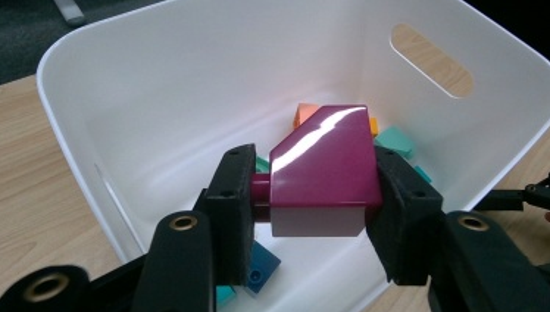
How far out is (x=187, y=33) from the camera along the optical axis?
0.660 feet

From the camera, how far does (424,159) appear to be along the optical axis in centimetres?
29.7

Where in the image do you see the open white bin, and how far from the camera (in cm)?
(147,65), 19.9 cm

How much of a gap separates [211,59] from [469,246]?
20.8cm

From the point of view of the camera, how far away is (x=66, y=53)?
0.512 ft

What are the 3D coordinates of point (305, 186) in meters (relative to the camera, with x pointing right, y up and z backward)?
(0.008, -0.008, -0.090)

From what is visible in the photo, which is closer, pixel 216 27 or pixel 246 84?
pixel 216 27

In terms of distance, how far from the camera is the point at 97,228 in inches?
9.98

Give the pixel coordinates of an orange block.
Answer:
[306, 112]

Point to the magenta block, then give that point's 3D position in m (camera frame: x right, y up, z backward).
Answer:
(321, 169), at (0.013, -0.004, -0.093)

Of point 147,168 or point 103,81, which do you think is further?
point 147,168

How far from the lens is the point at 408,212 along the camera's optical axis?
0.072 m

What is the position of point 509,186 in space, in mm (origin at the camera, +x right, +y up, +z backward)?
(243, -31, -327)

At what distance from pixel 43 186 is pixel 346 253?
0.846 ft

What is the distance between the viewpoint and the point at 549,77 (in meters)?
0.193

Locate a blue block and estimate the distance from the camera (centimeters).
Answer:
[263, 264], 23.0 centimeters

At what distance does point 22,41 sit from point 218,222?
153.6 centimetres

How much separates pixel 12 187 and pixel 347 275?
28.0 cm

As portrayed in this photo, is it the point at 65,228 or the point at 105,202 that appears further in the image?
the point at 65,228

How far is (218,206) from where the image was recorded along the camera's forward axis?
0.074 meters

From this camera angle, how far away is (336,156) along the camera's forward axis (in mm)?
94
